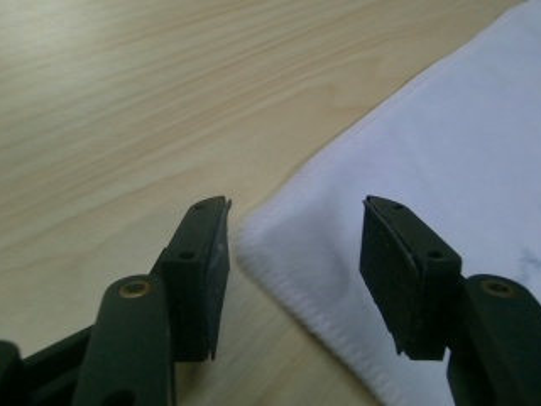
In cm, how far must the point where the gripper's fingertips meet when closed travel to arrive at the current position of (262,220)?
1.5

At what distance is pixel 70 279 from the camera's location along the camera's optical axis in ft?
0.33

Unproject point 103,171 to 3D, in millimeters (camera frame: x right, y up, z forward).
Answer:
(-54, 10, 118)

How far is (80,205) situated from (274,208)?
0.06 meters

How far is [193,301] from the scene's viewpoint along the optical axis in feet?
0.23

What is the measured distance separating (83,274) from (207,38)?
11.5cm

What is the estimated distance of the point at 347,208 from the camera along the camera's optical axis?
0.13 meters

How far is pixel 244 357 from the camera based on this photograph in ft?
0.34

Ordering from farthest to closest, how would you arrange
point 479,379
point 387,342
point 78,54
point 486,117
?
point 486,117 > point 78,54 > point 387,342 > point 479,379

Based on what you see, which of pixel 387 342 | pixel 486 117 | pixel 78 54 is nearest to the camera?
pixel 387 342

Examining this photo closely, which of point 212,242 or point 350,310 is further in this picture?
point 350,310

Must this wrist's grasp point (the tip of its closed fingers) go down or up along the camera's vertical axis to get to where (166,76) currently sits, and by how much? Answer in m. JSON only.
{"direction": "up", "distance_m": 0.058}

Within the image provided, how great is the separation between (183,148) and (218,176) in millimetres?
17

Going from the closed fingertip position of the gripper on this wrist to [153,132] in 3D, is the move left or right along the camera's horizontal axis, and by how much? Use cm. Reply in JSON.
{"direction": "left", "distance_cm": 4.9}

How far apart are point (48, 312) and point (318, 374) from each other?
77 millimetres

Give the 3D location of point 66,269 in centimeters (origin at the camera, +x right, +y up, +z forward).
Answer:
(-5.7, -1.9, 10.1)

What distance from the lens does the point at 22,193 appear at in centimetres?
10.7

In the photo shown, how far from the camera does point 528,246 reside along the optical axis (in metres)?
0.15

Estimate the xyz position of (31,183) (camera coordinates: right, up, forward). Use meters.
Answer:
(-0.073, 0.006, 0.109)

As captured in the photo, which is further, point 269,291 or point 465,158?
point 465,158

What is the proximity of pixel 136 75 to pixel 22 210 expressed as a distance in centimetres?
6.6

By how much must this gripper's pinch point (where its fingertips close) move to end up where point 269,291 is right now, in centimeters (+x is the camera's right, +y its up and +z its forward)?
(-0.7, -2.0, 0.1)

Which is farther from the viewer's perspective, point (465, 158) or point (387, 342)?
point (465, 158)

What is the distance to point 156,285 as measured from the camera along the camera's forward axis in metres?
0.07

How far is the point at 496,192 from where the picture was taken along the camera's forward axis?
0.546 feet

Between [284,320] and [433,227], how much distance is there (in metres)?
0.07

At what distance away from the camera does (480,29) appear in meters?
0.24
